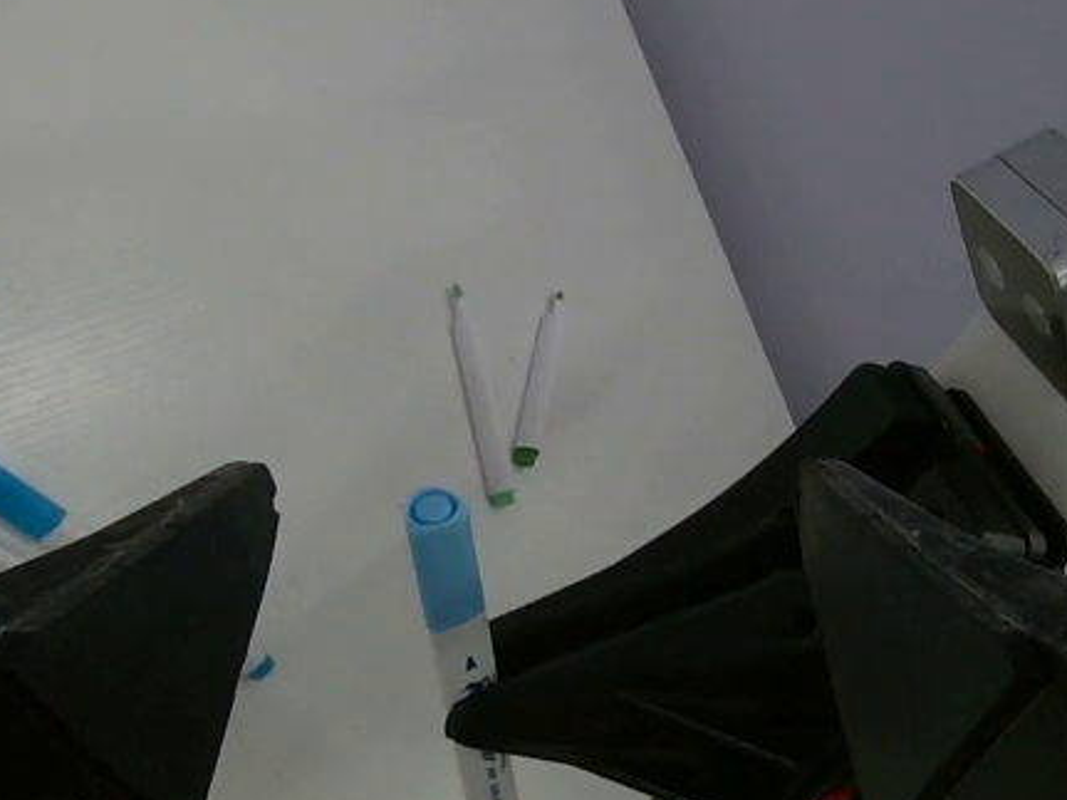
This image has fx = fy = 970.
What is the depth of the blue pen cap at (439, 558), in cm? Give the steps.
True size: about 1.1 cm
Opposite edges: (415, 564), (473, 552)
Apparent size = sqrt((473 - 415)^2 + (564 - 552)^2) = 59 px
Distance = focal length * true size / apparent size = 970 * 1.1 / 59 = 18.1 cm
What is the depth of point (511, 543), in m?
0.475
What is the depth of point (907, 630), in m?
0.102
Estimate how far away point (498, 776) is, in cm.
23.4
